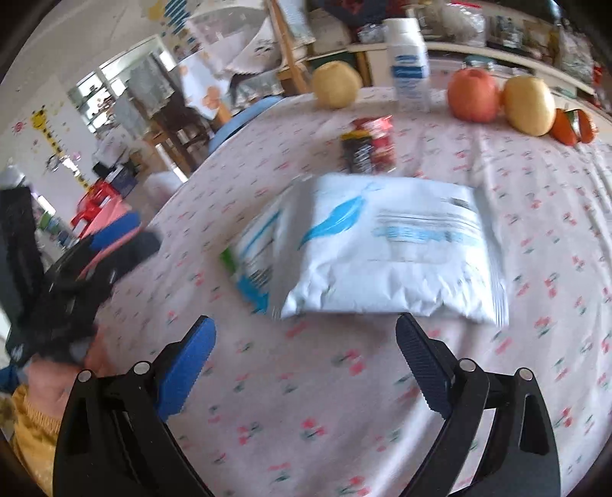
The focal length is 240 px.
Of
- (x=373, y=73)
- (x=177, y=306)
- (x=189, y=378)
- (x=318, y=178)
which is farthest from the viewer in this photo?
(x=373, y=73)

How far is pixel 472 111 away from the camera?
186 millimetres

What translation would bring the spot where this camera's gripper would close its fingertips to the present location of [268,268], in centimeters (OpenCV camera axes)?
(-2.7, -2.6, 2.1)

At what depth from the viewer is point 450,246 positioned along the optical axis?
0.111 m

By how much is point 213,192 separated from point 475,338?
1.018 ft

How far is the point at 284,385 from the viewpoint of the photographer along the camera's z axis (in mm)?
122

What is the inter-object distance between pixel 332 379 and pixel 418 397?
4.8 cm

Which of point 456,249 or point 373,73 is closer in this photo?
point 456,249

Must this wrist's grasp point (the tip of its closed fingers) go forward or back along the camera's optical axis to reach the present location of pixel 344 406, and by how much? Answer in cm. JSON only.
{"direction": "back", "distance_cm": 2.4}

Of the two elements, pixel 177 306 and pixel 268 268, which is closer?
pixel 268 268

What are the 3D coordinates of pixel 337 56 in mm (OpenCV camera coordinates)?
(176, -1164, 1027)

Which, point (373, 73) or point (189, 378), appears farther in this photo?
point (373, 73)

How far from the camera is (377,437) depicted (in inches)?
3.50

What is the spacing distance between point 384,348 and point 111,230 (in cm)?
24.5

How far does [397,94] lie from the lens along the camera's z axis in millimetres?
242

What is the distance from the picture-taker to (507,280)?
0.108 m

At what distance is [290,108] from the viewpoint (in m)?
0.393

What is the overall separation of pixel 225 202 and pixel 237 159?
101mm

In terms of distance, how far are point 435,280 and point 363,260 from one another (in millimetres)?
39

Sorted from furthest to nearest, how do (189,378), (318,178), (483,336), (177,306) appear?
1. (177,306)
2. (318,178)
3. (483,336)
4. (189,378)

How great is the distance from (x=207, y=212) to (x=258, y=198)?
0.072m

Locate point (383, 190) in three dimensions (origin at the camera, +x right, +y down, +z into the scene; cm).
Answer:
(4.7, -3.9, 13.8)

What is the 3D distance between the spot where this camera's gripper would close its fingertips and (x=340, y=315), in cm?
2.1

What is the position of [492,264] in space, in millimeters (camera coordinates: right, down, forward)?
(120, 7, 118)

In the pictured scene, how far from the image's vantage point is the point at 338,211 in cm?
13.2

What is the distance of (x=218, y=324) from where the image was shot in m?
0.163

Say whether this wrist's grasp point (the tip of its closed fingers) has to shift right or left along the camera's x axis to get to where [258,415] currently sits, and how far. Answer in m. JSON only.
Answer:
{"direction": "left", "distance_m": 0.031}
